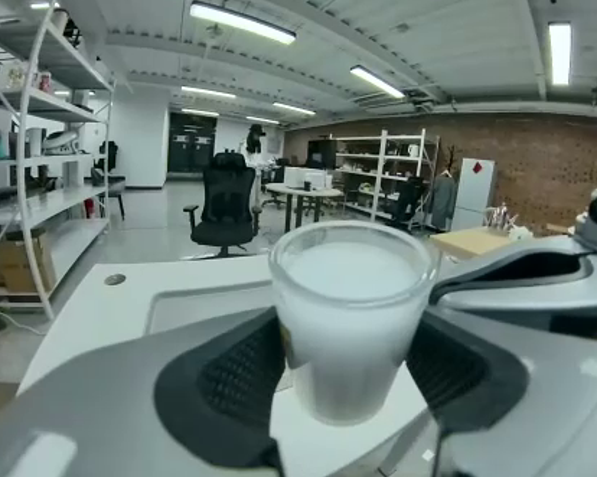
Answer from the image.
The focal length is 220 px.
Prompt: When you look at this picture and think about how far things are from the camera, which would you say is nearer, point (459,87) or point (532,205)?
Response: Point (532,205) is closer to the camera.

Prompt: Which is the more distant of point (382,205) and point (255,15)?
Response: It's point (382,205).

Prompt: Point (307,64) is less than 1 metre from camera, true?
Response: no

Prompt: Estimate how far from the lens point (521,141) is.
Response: Point (521,141) sits about 1.68 metres away.

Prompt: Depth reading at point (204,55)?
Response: It's about 2.15 metres away.

